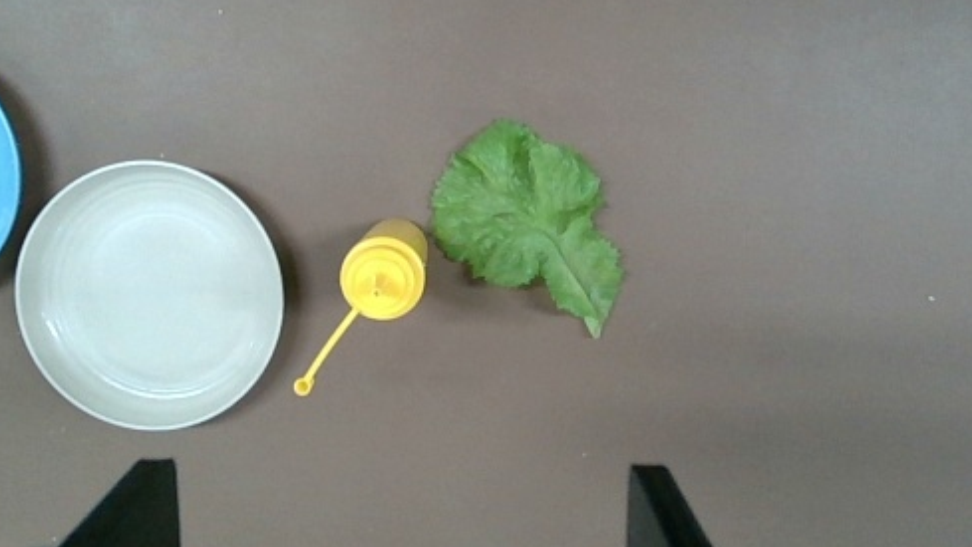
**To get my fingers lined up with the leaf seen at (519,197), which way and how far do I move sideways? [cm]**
About 5.8 centimetres right.

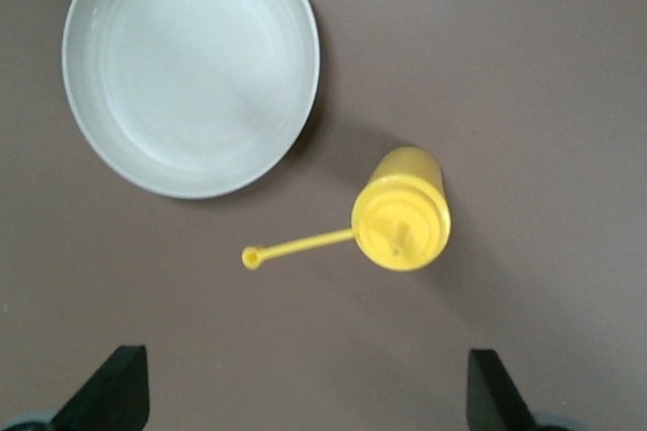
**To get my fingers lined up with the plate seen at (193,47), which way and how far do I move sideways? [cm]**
About 10.3 centimetres left.

